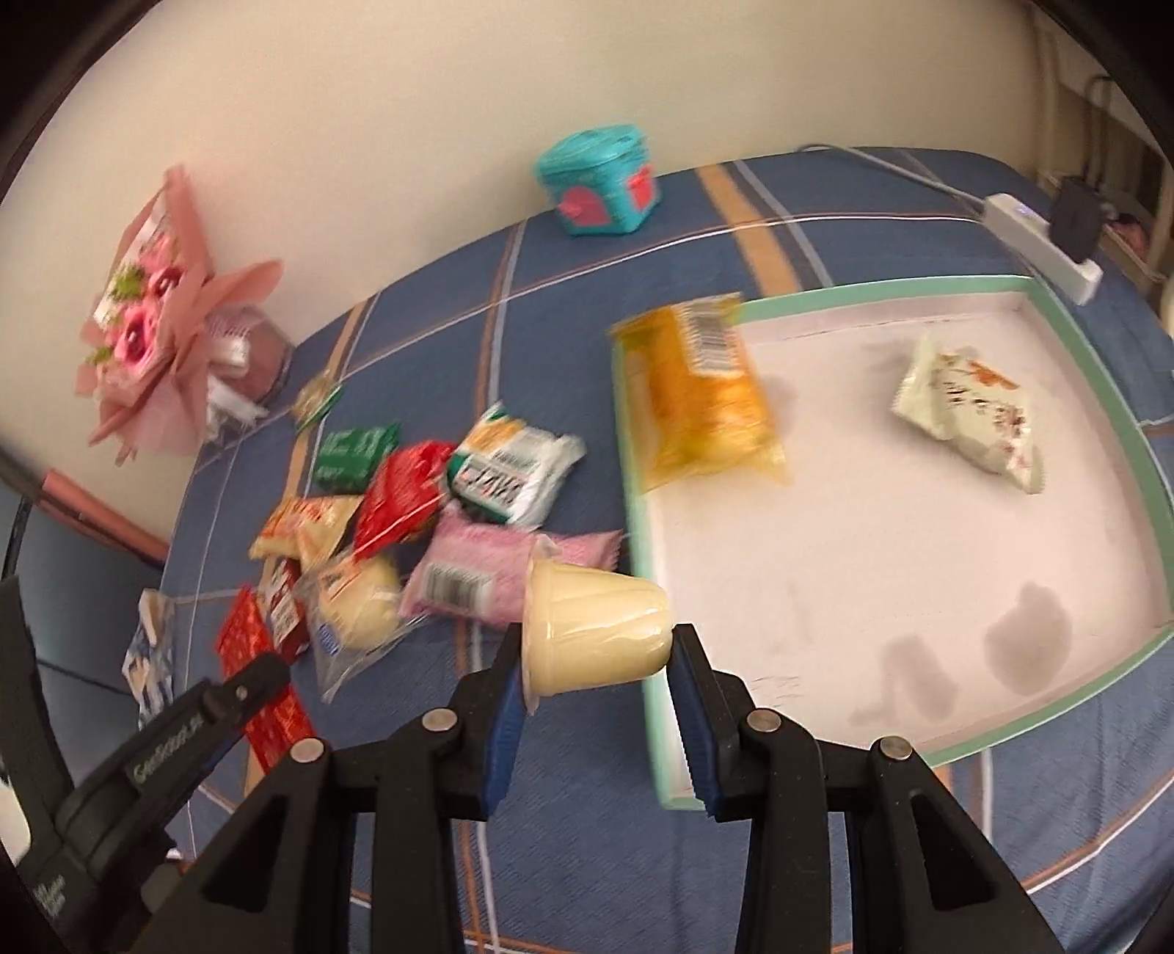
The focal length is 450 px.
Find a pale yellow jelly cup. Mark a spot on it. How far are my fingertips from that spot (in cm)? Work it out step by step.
Where the fingertips would meet: pixel (599, 640), depth ≈ 12.9 cm
Pale yellow jelly cup: pixel (599, 632), depth ≈ 10.7 cm
Ahead = object depth − fingertip depth = 10.7 − 12.9 = -2.2 cm
Right of the fingertips ≈ 0.0 cm
Down from the fingertips ≈ -0.8 cm
Total distance = √(ahead² + right² + down²) = √((-2.2)² + 0.0² + (-0.8)²) = 2.3 cm
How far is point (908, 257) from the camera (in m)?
0.223
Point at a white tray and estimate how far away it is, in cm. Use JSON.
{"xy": [881, 588], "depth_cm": 16.5}
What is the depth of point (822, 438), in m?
0.201
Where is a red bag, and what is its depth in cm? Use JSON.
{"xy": [404, 500], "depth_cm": 22.3}
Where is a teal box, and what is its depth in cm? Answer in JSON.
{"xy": [602, 180], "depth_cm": 28.2}
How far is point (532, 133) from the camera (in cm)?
32.2
